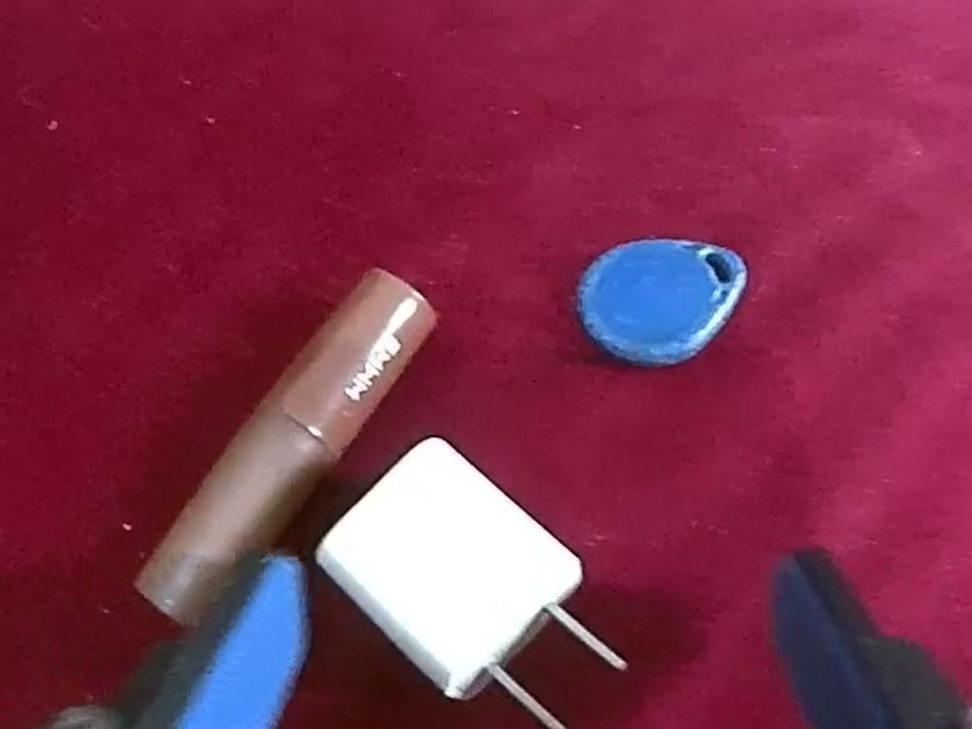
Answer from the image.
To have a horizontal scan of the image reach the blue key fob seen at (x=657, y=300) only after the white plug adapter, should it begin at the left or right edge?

left

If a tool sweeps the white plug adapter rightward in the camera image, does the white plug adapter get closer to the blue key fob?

yes

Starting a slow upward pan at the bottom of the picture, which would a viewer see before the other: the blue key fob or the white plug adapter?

the white plug adapter

